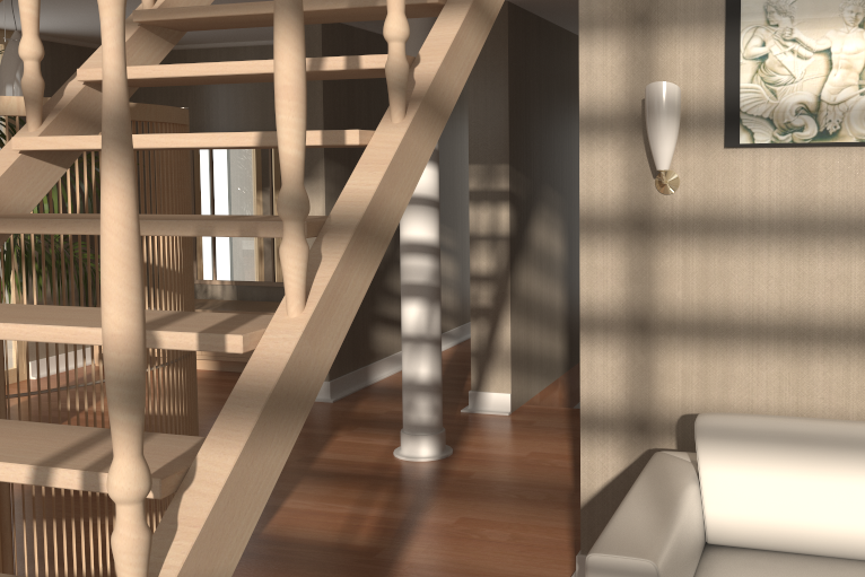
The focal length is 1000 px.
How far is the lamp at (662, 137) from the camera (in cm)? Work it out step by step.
Opposite edges: (662, 81), (662, 194)
Actual size ≈ 36.0 cm
Size in pixels = 194 − 81 = 113 px
Distance from the camera = focal length × actual size / size in pixels = 1000 × 36.0 / 113 = 318.6 cm
